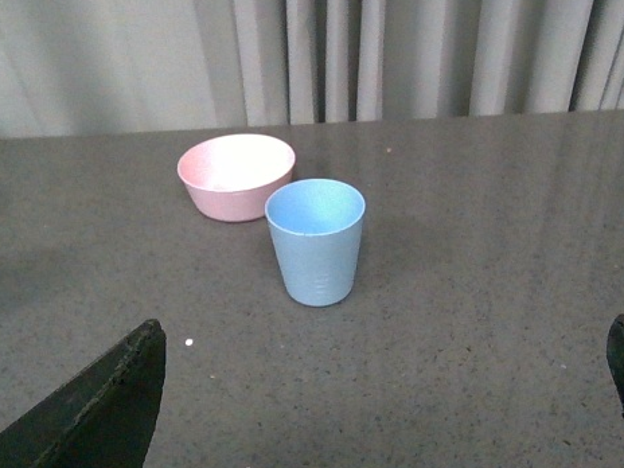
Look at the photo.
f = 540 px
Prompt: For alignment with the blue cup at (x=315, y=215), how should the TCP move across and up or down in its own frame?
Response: left 30 mm, then down 158 mm

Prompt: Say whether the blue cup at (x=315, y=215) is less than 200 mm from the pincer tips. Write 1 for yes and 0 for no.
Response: 0

